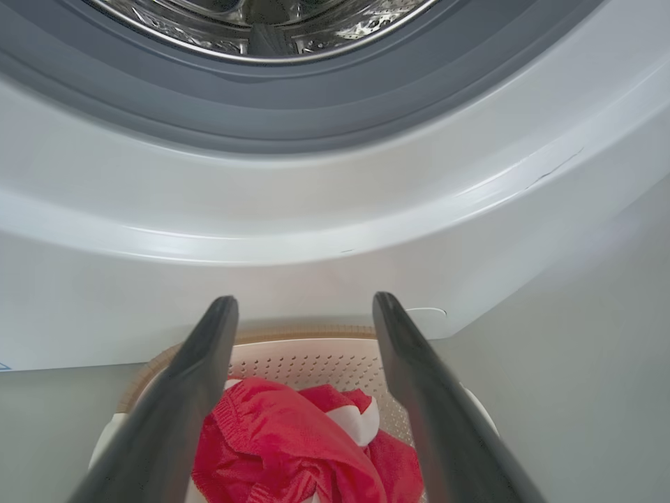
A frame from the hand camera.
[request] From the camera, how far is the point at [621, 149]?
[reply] 20.4 cm
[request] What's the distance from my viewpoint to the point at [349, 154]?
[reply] 19.0 cm
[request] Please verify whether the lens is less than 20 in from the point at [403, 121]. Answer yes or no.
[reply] Yes
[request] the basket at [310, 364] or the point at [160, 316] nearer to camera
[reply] The point at [160, 316]
